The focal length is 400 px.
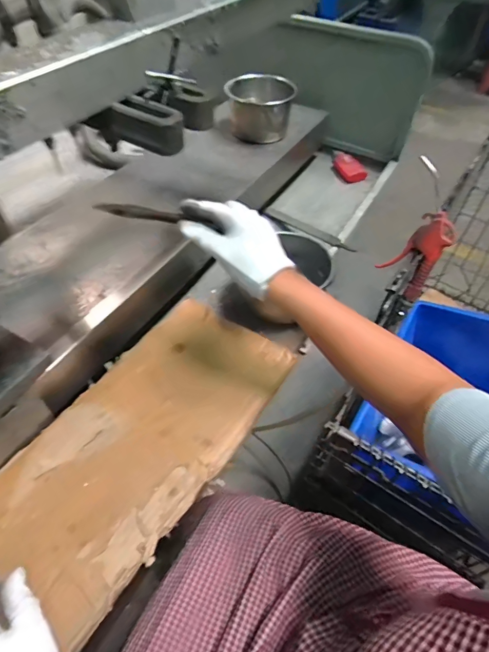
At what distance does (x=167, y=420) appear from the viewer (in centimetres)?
50.8

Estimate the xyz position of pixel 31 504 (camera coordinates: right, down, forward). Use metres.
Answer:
(-0.234, 0.196, 0.446)

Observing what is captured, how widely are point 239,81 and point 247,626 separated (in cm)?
97.7

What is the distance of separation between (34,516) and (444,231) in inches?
25.30

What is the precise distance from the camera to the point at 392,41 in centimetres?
80.8

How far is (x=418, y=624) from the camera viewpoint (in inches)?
10.44

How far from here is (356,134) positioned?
3.683ft

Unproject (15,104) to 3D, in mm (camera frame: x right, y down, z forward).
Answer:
(-150, -146, 265)

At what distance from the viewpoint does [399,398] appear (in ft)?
1.336

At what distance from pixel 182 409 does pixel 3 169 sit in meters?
0.905

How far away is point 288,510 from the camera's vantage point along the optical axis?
61.2 cm

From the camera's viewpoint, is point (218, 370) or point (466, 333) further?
point (466, 333)

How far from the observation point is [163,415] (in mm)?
512

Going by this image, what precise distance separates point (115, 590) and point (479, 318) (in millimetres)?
1128

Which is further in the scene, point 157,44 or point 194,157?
point 194,157

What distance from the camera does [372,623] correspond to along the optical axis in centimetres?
39.8

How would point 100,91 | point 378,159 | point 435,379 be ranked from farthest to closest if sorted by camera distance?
1. point 378,159
2. point 435,379
3. point 100,91

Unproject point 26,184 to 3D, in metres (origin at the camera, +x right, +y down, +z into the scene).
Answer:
(-0.543, -0.353, 1.007)

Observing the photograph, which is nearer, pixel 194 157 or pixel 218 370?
pixel 218 370

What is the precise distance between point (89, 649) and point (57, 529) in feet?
2.202

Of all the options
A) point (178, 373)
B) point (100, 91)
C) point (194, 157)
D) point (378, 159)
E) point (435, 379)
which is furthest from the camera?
point (378, 159)

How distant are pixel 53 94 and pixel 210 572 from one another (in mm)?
594

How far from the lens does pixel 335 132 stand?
1.180m
